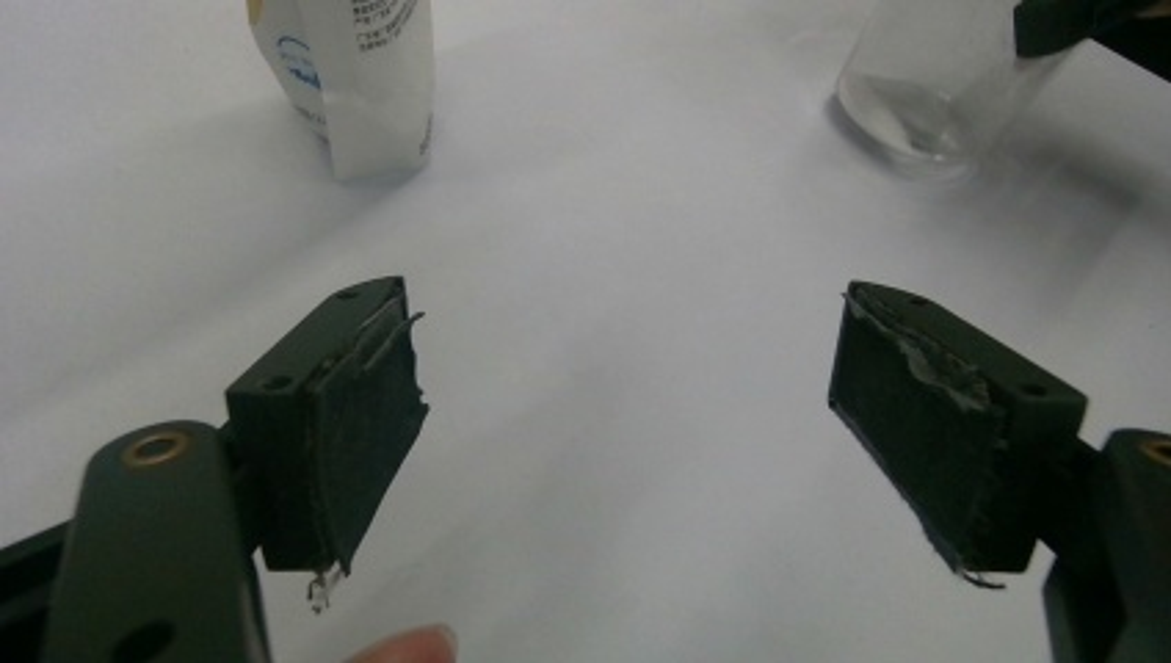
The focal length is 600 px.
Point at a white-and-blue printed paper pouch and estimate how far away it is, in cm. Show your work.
Pixel: (352, 75)
Edges: (283, 89), (432, 89)
Span in the image = 432 - 283 = 149 px
True span ≈ 4.7 cm
Depth = focal length × true span / span in the image = 600 × 4.7 / 149 = 18.9 cm
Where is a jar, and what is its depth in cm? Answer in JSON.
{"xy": [937, 84], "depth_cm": 24.6}
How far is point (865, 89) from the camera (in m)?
0.268
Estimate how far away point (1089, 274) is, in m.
0.270
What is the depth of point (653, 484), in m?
0.169
